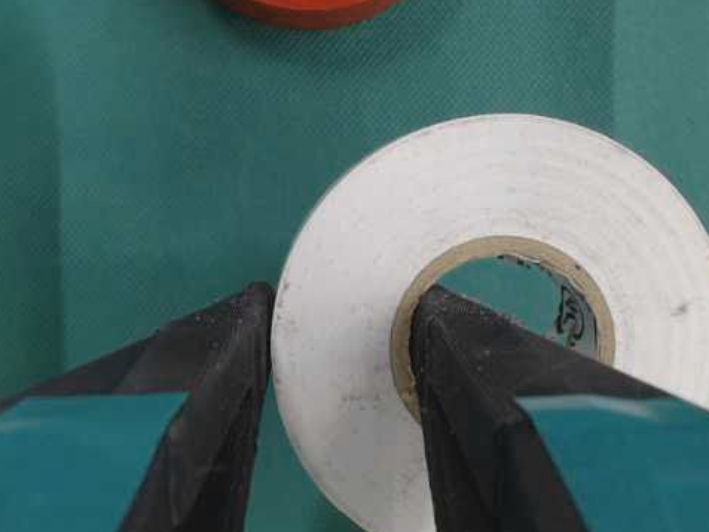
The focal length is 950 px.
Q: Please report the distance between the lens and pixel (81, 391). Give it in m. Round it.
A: 0.10
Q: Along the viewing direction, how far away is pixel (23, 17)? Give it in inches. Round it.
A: 9
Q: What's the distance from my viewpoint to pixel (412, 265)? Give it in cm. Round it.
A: 14
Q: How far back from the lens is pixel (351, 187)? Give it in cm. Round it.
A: 14
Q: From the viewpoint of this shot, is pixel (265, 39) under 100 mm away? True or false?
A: False
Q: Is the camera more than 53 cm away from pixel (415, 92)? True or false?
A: False
